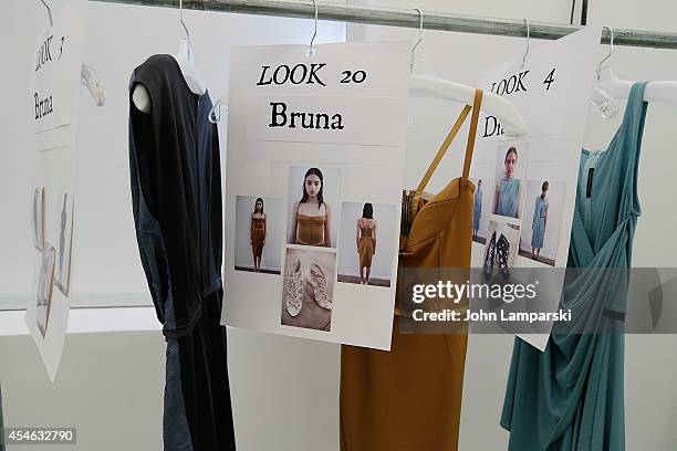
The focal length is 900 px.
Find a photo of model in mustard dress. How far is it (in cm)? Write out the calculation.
Location: (366, 242)
Edges: (364, 284), (367, 202)
Span in pixels = sqrt((367 - 364)**2 + (284 - 202)**2) = 82 px
True span ~ 11.8 cm
Distance from the camera = focal length * true span / span in pixels = 900 * 11.8 / 82 = 129.5 cm
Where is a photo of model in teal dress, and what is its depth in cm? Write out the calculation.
Location: (539, 221)
Edges: (534, 259), (544, 181)
Span in pixels = sqrt((544 - 534)**2 + (259 - 181)**2) = 79 px
True span ~ 11.8 cm
Distance from the camera = focal length * true span / span in pixels = 900 * 11.8 / 79 = 134.4 cm
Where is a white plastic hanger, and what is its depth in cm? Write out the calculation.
Location: (464, 94)
Edges: (410, 63), (526, 128)
Span in pixels = sqrt((526 - 410)**2 + (128 - 63)**2) = 133 px
True span ~ 20.5 cm
Distance from the camera = focal length * true span / span in pixels = 900 * 20.5 / 133 = 138.7 cm
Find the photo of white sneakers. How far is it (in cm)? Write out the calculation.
Location: (308, 289)
Edges: (306, 327), (310, 250)
Span in pixels = sqrt((310 - 306)**2 + (327 - 250)**2) = 77 px
True span ~ 11.4 cm
Distance from the camera = focal length * true span / span in pixels = 900 * 11.4 / 77 = 133.2 cm
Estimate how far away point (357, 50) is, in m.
1.269
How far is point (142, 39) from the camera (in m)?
1.953
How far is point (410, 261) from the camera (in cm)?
143.5
